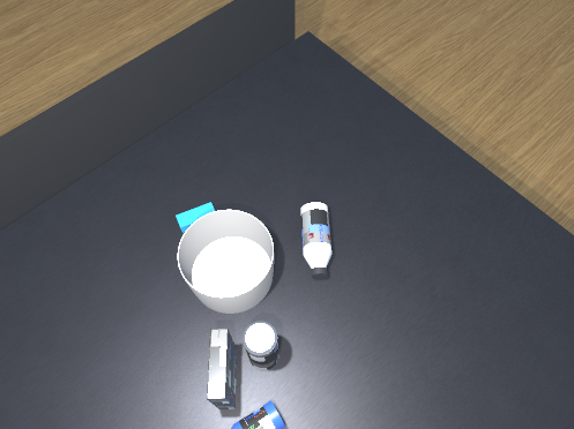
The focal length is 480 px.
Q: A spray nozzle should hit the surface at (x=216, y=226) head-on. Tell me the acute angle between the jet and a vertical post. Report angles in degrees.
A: 87°
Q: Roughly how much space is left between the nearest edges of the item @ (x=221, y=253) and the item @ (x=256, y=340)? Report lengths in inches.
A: 2.3 in
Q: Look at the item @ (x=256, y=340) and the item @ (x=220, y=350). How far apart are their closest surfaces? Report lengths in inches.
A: 0.9 in
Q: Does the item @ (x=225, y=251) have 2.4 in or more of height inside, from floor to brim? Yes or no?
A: yes
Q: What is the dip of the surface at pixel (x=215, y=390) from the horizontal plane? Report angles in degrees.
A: 0°
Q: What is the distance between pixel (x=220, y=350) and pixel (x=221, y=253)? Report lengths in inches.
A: 10.0 in
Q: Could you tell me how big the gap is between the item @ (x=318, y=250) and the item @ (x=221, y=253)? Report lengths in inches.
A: 2.3 in
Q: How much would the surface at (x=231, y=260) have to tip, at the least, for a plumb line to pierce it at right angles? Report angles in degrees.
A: 0°
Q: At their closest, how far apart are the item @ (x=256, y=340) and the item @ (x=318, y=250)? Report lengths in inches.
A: 5.3 in
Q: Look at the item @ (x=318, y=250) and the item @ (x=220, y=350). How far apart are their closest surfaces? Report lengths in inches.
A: 7.2 in
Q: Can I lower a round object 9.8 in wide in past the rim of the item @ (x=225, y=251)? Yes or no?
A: no
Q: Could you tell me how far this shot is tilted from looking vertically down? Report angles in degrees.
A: 28°
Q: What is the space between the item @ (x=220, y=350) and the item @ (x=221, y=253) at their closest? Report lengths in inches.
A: 2.4 in
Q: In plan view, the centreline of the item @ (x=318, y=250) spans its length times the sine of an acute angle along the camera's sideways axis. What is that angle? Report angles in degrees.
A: 2°
